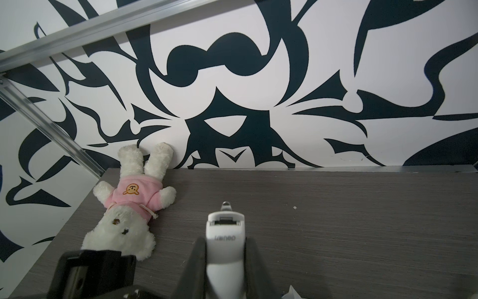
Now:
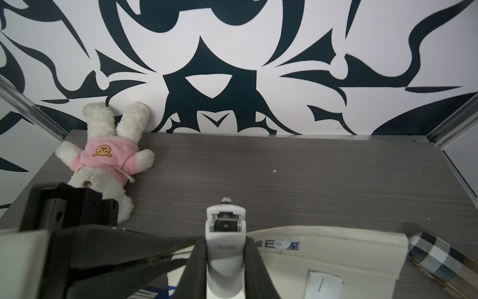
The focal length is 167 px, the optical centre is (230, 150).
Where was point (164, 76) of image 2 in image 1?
[186, 120]
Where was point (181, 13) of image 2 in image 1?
[199, 70]
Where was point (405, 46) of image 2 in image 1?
[423, 78]
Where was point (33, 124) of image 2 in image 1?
[79, 165]
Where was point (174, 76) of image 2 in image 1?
[195, 120]
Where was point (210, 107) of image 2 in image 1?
[227, 144]
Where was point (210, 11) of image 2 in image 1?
[224, 67]
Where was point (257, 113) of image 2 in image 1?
[273, 148]
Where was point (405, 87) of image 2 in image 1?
[433, 116]
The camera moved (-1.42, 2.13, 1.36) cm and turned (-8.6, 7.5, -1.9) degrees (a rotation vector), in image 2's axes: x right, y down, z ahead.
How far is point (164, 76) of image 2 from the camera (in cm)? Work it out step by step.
Match in image 1: (186, 120)
Lens distortion: small, but non-square pixels can throw off triangulation
Estimated depth ~ 41.4 cm
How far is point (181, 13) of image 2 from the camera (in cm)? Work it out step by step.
Match in image 1: (199, 70)
Lens distortion: small, but non-square pixels can throw off triangulation
Estimated depth ~ 31.1 cm
